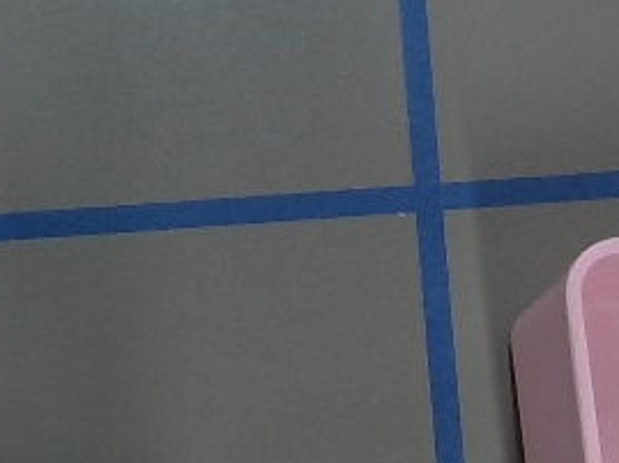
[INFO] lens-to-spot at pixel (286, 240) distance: 0.387 meters
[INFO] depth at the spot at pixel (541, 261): 0.390 meters
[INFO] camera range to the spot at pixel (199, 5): 0.398 meters
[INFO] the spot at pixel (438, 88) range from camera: 0.398 meters
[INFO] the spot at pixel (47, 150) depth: 0.387 meters
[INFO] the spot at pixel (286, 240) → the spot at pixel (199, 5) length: 0.093 meters
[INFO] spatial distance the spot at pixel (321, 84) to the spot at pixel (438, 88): 0.043 meters
